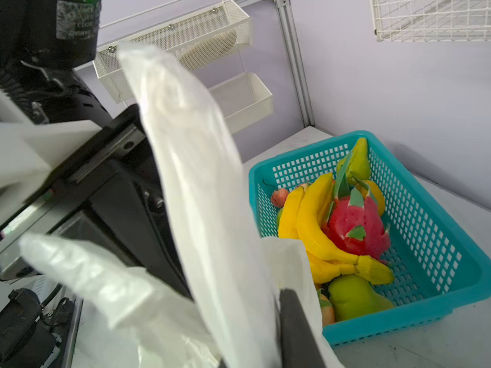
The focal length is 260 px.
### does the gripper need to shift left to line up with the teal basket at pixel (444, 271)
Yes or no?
no

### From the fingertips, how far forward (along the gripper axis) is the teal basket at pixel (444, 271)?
0.168 m

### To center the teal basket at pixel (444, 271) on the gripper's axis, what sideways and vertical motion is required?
0.227 m to the right and 0.185 m down

